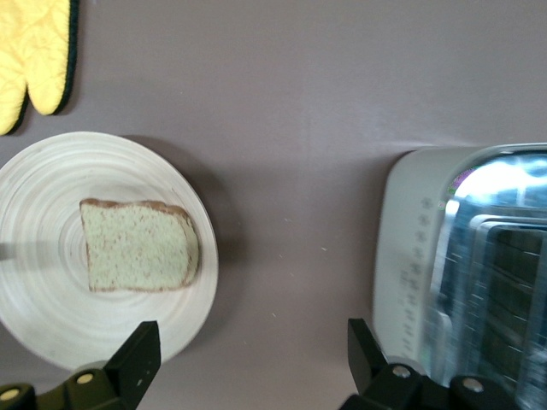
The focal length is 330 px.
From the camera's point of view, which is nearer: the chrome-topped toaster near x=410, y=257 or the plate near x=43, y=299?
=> The chrome-topped toaster
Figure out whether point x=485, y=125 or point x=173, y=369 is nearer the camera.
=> Point x=485, y=125
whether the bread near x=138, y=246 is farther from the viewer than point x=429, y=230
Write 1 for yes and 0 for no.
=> 1
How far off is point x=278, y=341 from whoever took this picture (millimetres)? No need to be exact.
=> About 437 mm
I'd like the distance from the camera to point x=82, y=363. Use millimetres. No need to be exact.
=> About 440 mm
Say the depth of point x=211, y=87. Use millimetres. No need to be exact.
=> About 396 mm
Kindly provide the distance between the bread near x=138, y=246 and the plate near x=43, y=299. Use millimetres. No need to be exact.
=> About 172 mm
